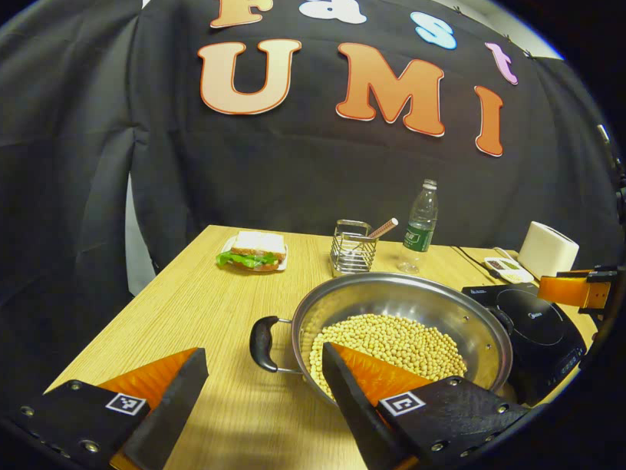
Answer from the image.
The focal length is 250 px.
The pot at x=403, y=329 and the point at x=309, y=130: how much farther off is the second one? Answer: 357 mm
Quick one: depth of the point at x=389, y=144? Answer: 688 mm
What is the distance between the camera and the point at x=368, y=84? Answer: 598 mm
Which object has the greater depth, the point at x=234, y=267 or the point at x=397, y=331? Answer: The point at x=234, y=267
